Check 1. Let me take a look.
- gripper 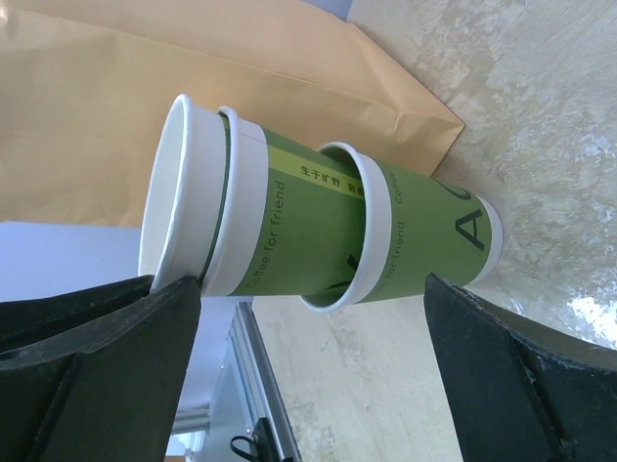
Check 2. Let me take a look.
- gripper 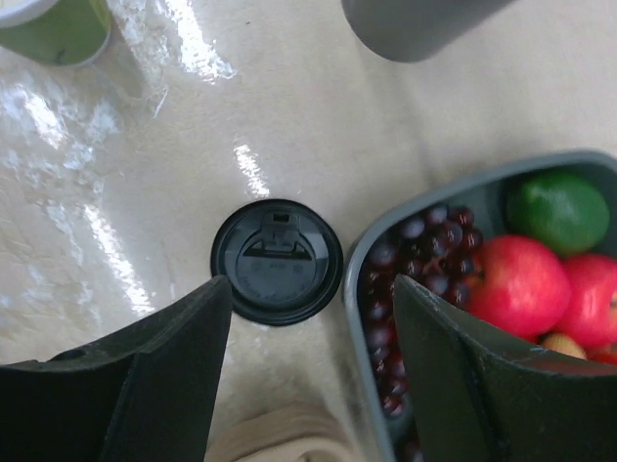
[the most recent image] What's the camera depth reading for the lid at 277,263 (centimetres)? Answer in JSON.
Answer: {"result_cm": 28.4}
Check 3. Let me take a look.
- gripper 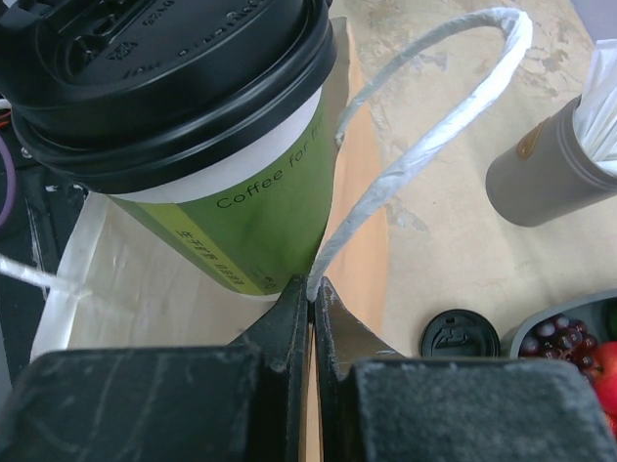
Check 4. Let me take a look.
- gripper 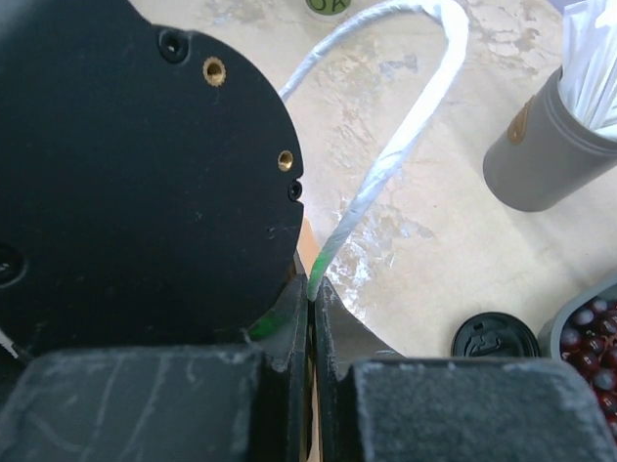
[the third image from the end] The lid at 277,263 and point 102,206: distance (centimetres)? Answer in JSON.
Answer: {"result_cm": 13.1}
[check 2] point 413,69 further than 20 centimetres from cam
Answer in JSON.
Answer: {"result": true}
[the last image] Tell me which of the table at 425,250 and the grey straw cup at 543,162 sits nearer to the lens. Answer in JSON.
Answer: {"result": "grey straw cup"}
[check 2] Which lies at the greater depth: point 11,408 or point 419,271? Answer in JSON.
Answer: {"result": "point 419,271"}
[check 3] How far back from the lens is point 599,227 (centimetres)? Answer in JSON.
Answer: {"result_cm": 49.8}
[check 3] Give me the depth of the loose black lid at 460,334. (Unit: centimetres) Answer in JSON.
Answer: {"result_cm": 43.6}
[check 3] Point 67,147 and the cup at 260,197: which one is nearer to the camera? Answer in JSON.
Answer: {"result": "point 67,147"}
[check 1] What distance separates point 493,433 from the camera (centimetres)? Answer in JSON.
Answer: {"result_cm": 9.1}
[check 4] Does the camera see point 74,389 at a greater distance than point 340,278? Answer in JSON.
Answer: {"result": false}
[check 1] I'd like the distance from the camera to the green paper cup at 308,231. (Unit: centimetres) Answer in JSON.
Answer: {"result_cm": 15.3}
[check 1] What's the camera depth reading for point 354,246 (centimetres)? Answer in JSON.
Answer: {"result_cm": 16.7}
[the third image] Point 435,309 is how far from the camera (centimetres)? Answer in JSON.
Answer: {"result_cm": 45.5}
